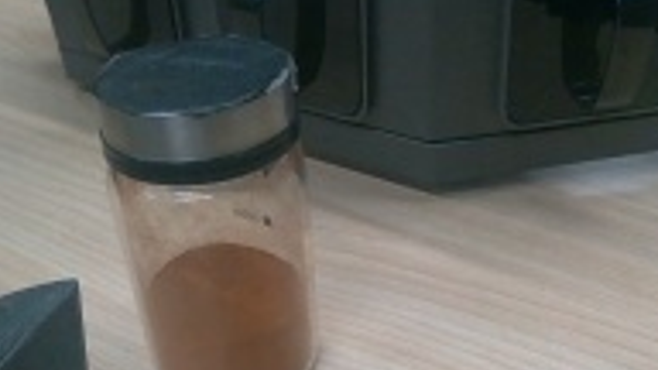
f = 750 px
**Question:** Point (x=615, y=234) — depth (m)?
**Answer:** 0.37m

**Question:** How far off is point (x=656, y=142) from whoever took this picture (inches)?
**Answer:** 16in

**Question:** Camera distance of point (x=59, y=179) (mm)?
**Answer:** 447mm

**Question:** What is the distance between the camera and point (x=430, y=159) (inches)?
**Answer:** 15in

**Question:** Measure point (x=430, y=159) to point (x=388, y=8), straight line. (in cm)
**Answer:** 8cm

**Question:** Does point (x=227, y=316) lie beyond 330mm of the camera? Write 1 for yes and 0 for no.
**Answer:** 0

